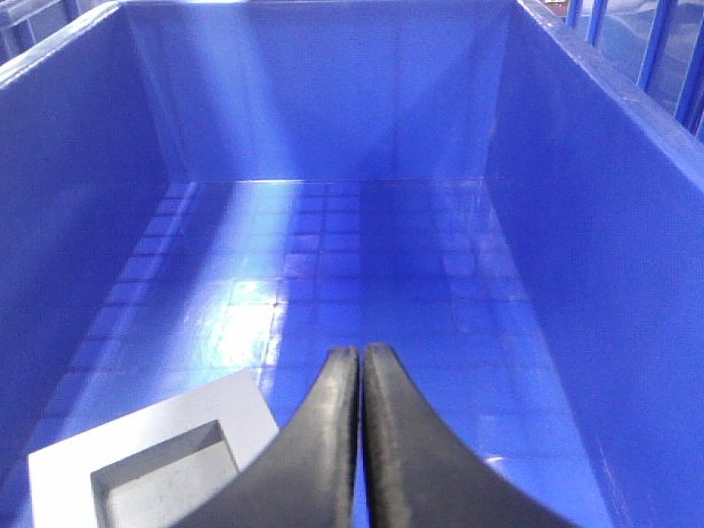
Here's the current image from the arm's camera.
1. Locate the blue bin and estimate the distance from the camera (millimetres). Format: JSON
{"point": [563, 219], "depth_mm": 332}
2. Compute the depth of the spot at pixel (x=45, y=45) in camera coordinates. Report lengths in millimetres. No need to be exact. Format: JSON
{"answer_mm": 376}
